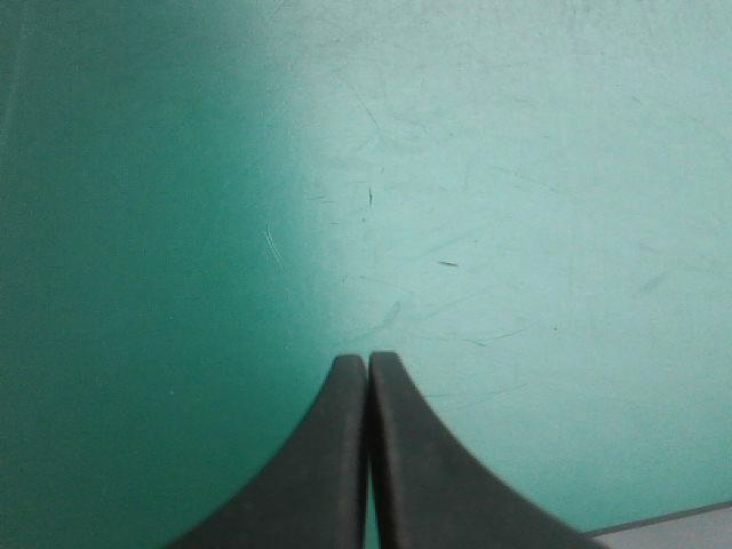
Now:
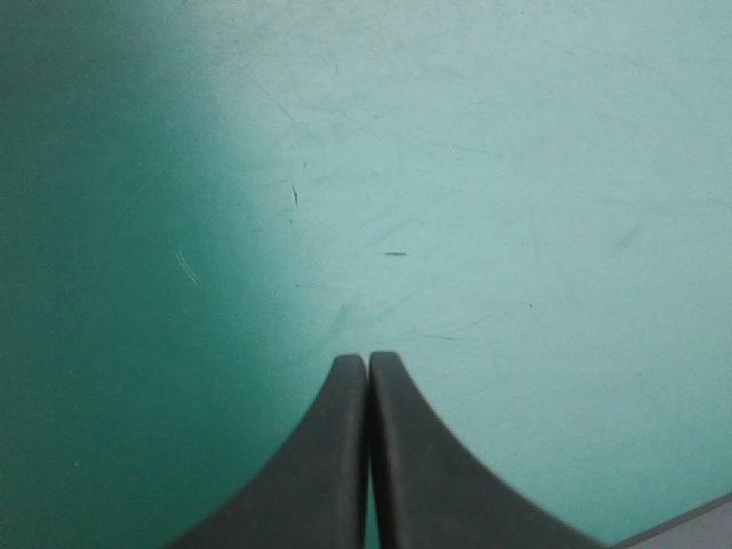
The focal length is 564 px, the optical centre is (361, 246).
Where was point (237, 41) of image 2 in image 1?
[337, 41]
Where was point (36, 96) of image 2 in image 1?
[155, 67]
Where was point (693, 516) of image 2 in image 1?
[652, 520]
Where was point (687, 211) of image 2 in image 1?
[709, 267]
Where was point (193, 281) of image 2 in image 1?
[276, 260]
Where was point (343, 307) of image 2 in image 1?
[398, 302]
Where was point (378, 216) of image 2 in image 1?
[438, 228]
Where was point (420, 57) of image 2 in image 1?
[500, 83]
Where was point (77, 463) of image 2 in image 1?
[169, 394]
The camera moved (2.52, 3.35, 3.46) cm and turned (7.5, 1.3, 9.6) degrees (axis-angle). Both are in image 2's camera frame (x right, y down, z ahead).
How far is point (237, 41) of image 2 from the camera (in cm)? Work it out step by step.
Same point in image 1: (337, 41)
Lens distortion: small
With the camera's turn undone = (337, 41) rotated by (-7.5, -1.3, -9.6) degrees = (299, 128)
Parallax in y = 128 - 41 = 87 px
Pixels from centre = 128 - 246 = -118 px
Depth = (focal length × move down - pixels from centre × move ahead) / parallax = (564 × 3.35 - (-118) × 3.46) / 87 = (1889.4 - (-408.28)) / 87 = 2297.68 / 87 = 26.4 cm
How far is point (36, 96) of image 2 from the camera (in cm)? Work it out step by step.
Same point in image 1: (155, 67)
Lens distortion: small
With the camera's turn undone = (155, 67) rotated by (-7.5, -1.3, -9.6) degrees = (126, 181)
Parallax in x = 126 - 36 = 90 px
Pixels from centre = 126 - 361 = -235 px
Depth = (focal length × move right - pixels from centre × move ahead) / parallax = (564 × 2.52 - (-235) × 3.46) / 90 = (1421.28 - (-813.1)) / 90 = 2234.38 / 90 = 24.8 cm
